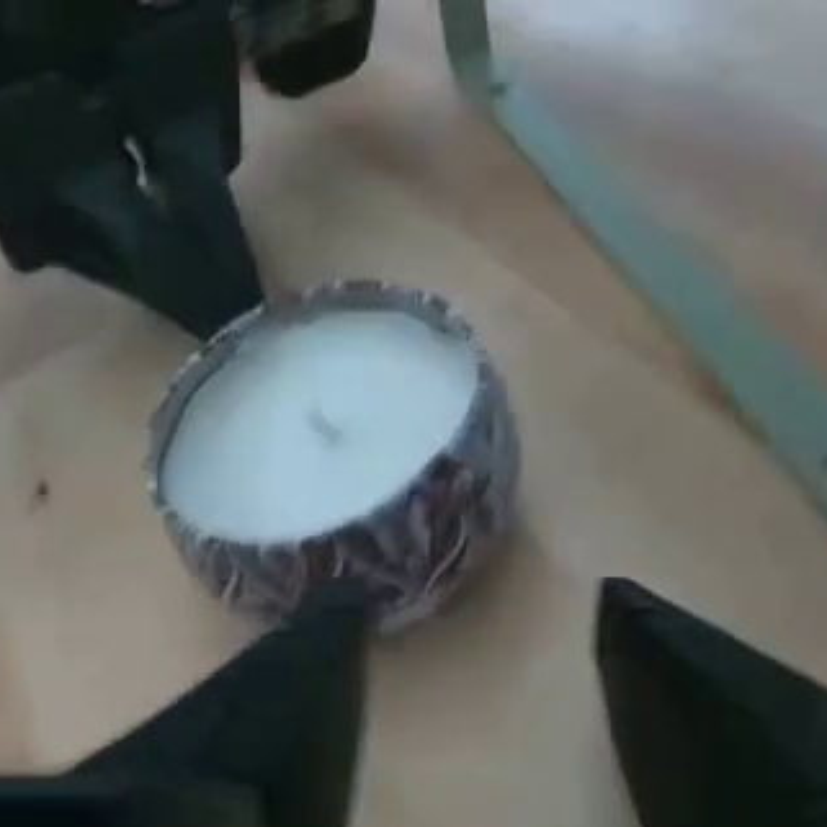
What does the tin measure across? Round it.
approximately 6 centimetres

What is the distance between the camera and the tin? Round it.
approximately 13 centimetres

